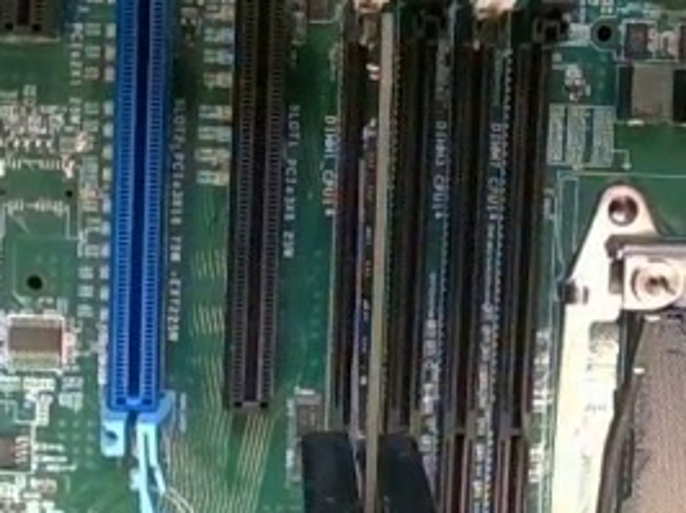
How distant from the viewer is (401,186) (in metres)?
0.184

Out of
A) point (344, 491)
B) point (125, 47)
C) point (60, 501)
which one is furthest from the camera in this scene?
point (60, 501)

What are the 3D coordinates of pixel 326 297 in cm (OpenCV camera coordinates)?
(-0.3, 0.7, 18.9)

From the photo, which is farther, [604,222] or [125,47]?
[604,222]

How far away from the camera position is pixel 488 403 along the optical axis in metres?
0.193

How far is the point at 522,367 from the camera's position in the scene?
0.630ft

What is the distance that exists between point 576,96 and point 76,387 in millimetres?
106

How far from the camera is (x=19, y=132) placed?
0.179 m

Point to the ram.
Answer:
(380, 300)

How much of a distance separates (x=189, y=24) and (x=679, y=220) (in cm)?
9.7

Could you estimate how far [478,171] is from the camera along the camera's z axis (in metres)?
0.185

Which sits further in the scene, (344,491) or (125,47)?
(125,47)

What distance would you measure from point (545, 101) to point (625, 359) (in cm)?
5.1

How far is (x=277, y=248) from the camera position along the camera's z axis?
7.22 inches

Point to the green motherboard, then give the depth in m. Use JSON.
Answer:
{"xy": [55, 228], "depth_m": 0.182}

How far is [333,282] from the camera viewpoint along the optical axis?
0.188 metres

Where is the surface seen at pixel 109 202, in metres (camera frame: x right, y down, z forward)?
(-0.042, -0.010, 0.183)

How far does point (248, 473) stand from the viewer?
7.57 inches
